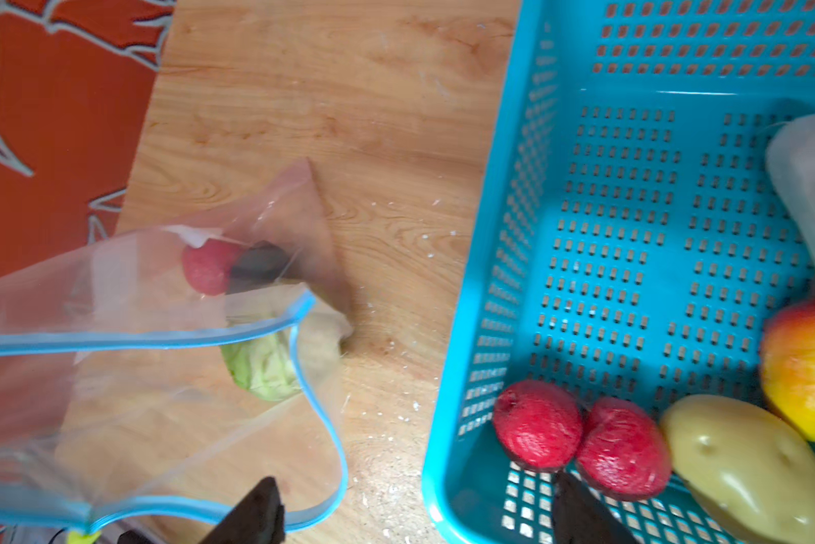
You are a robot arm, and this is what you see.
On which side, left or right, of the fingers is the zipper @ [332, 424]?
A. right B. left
B. left
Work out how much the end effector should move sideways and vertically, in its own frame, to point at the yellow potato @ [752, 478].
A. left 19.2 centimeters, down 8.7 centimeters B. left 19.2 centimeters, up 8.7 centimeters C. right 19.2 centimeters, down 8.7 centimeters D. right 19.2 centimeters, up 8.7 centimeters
C. right 19.2 centimeters, down 8.7 centimeters
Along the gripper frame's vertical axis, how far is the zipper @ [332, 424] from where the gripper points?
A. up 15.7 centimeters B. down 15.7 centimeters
B. down 15.7 centimeters
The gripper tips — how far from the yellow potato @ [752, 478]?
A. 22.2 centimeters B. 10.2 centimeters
A. 22.2 centimeters
